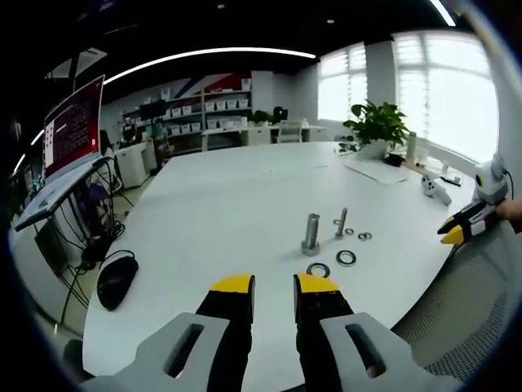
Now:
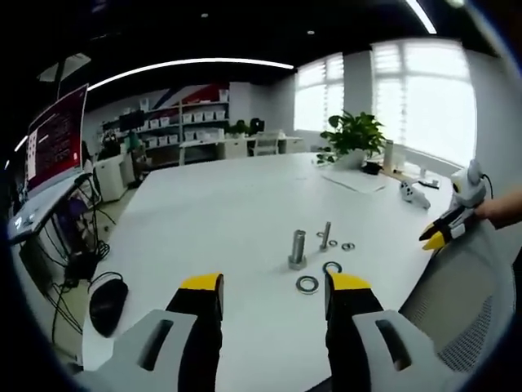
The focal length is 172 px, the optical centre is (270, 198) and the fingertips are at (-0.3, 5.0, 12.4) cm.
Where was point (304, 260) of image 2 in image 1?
[317, 247]
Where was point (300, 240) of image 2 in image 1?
[314, 224]
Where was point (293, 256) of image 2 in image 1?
[306, 242]
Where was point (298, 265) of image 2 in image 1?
[310, 250]
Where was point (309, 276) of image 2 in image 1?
[321, 263]
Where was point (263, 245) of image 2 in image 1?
[278, 230]
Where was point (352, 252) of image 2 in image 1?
[368, 242]
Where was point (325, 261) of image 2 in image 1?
[339, 249]
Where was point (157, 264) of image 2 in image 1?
[170, 245]
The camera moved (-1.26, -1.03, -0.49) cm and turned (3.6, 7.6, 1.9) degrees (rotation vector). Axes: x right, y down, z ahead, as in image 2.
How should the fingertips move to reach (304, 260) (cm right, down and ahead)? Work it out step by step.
Match in image 1: (317, 247)
Lens distortion: small
Corrected for the turn = (317, 247) rotated by (-3.6, -7.6, -1.9) degrees = (296, 256)
Parallax in x = 296 - 304 = -8 px, too small to triangulate
Estimated depth ≈ 28.1 cm
Right of the camera ≈ 5.9 cm
Down from the camera ≈ 10.7 cm
From the fingertips = (right, down, depth) - fingertips = (5.9, 10.7, 28.1) - (-0.3, 5.0, 12.4) = (6.2, 5.7, 15.7) cm
Between the fingers? no
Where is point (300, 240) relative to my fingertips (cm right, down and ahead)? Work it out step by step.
Match in image 1: (314, 224)
Lens distortion: small
Corrected for the turn = (314, 224) rotated by (-3.6, -7.6, -1.9) degrees = (292, 233)
Parallax in x = 292 - 300 = -8 px, too small to triangulate
Estimated depth ≈ 25.6 cm
Right of the camera ≈ 4.6 cm
Down from the camera ≈ 6.4 cm
From the fingertips = (right, down, depth) - fingertips = (4.6, 6.4, 25.6) - (-0.3, 5.0, 12.4) = (4.9, 1.4, 13.2) cm
Between the fingers? no
